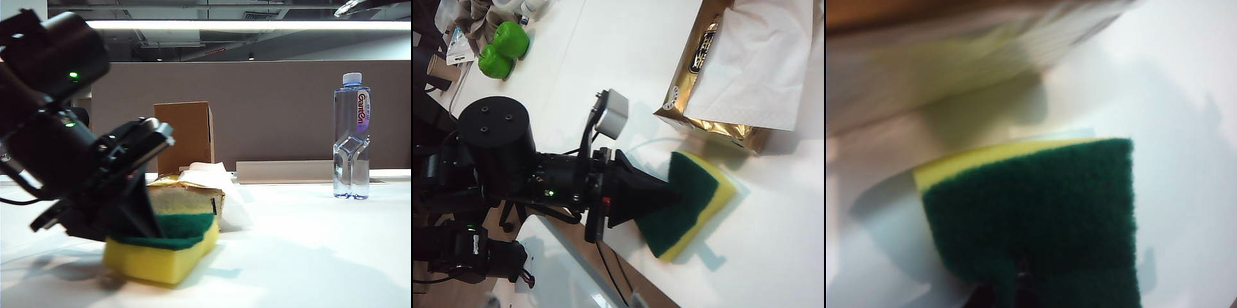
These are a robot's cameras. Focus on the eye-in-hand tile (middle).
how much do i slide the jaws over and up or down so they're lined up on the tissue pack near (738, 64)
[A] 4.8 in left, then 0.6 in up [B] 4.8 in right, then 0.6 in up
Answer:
[B] 4.8 in right, then 0.6 in up
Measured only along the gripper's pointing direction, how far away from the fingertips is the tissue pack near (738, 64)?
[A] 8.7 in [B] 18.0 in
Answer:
[A] 8.7 in
